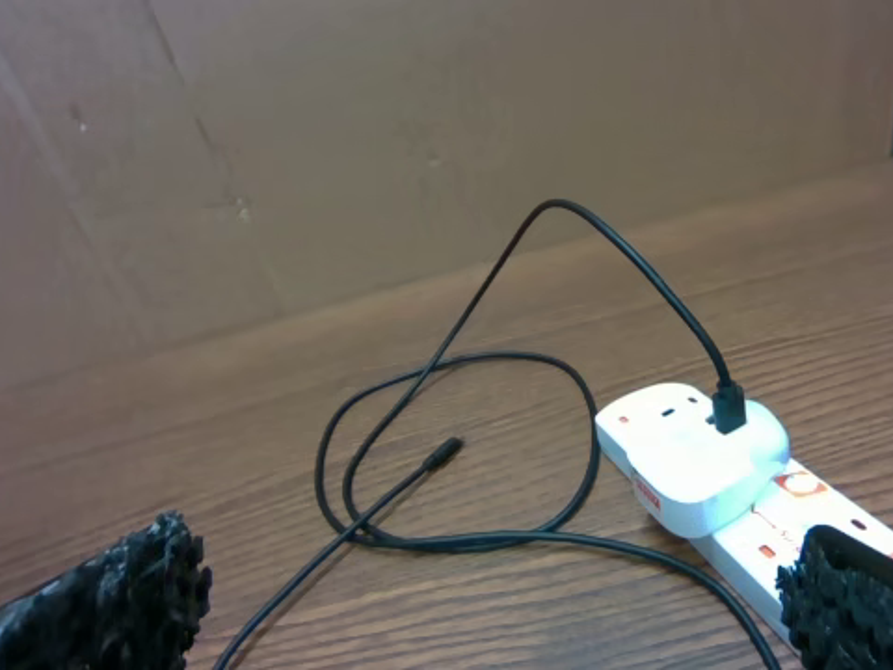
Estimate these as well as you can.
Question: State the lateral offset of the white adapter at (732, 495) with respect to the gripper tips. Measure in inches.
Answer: right 3.7 inches

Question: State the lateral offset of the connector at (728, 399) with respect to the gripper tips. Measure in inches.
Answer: right 3.7 inches

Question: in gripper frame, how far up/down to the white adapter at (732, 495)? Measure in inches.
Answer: down 3.8 inches

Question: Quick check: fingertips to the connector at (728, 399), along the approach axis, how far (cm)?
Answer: 15.2 centimeters

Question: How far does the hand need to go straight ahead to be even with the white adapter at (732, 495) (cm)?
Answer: 13.2 centimeters

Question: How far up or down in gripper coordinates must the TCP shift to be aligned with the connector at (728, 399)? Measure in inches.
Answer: down 2.5 inches

